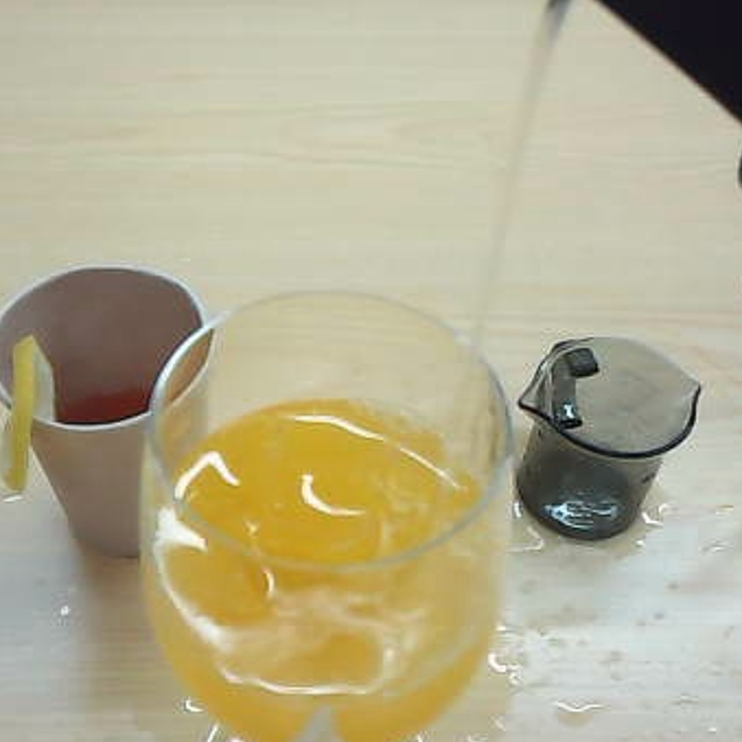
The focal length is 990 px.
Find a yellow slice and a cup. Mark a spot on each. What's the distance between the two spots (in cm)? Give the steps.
Yellow slice: at (33, 379), depth ≈ 30.4 cm
Cup: at (106, 325), depth ≈ 36.6 cm
Offset in the image plane ≈ 2.5 cm
Depth offset = 36.6 − 30.4 = 6.2 cm
Distance = √(offset in the image plane² + depth offset²) = √(2.5² + 6.2²) = 6.7 cm
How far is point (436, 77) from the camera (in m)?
0.60
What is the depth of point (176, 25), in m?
0.63
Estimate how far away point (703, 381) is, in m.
0.45
